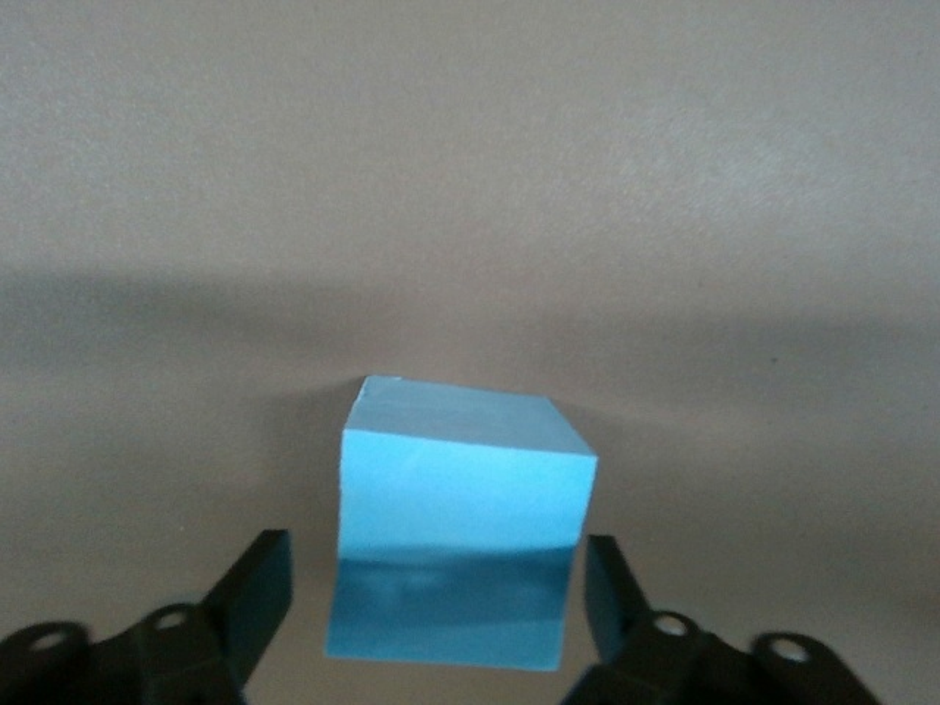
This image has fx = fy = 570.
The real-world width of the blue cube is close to 5.9 cm.
